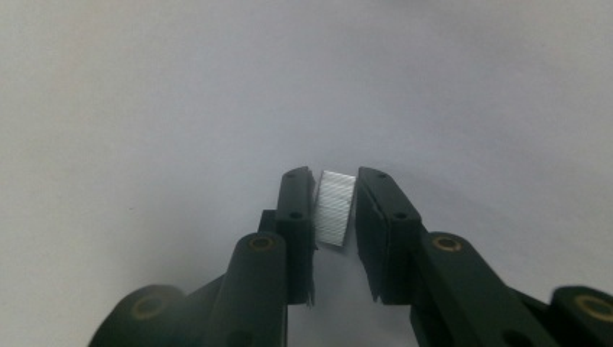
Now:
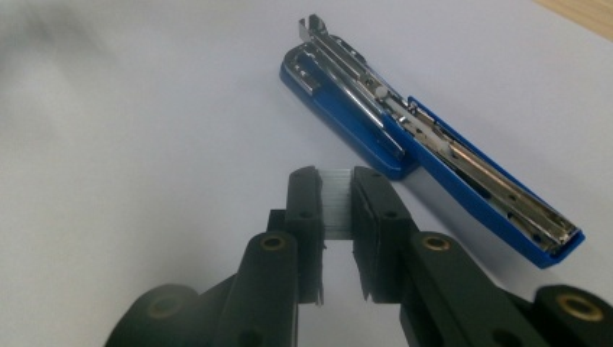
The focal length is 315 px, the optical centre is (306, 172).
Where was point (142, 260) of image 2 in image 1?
[35, 52]
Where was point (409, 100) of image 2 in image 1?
out of view
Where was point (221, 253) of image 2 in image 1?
[130, 19]
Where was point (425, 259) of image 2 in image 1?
on the gripper
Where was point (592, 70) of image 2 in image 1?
out of view
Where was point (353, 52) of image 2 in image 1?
out of view
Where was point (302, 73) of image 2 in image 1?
out of view
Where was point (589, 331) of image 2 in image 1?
on the gripper
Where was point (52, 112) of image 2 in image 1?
out of view
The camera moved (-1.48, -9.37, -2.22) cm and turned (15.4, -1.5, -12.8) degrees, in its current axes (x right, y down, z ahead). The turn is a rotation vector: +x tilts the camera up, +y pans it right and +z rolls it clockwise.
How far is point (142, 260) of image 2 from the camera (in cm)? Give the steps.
In image 1: (35, 52)
Lens distortion: small
With the camera's turn undone = (35, 52) rotated by (-15.4, 1.5, 12.8) degrees = (91, 93)
Parallax in y = 93 - 260 = -167 px
Pixels from centre = 93 - 172 = -79 px
Depth = (focal length × move down - pixels from centre × move ahead) / parallax = (315 × (-9.37) - (-79) × (-2.22)) / (-167) = (-2951.55 - 175.38) / (-167) = -3126.93 / (-167) = 18.7 cm
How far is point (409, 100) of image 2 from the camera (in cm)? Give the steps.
In image 1: out of view, so can't triangulate
Depth by eye ≈ 19.3 cm
